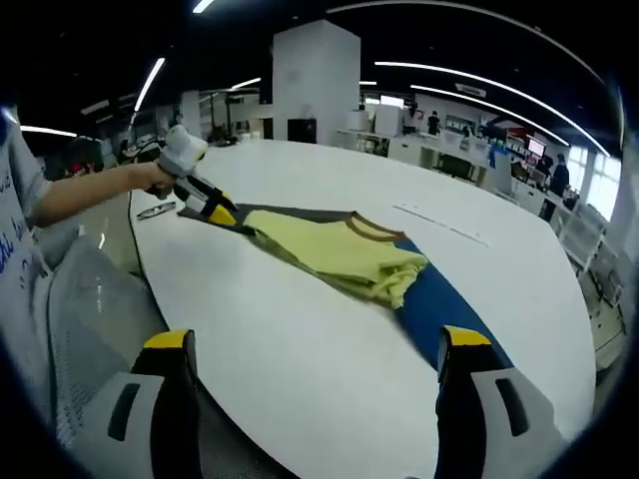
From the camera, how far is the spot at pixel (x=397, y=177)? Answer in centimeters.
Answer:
About 78.3 cm.
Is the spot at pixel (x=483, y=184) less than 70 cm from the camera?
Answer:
No.
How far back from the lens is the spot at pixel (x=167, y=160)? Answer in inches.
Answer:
About 10.3 in.
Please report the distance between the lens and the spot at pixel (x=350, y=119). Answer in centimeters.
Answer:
About 236.7 cm.
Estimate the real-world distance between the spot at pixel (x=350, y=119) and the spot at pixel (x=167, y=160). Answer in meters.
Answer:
About 2.629 m.
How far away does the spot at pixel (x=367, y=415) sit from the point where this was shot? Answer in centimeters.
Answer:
About 15.2 cm.
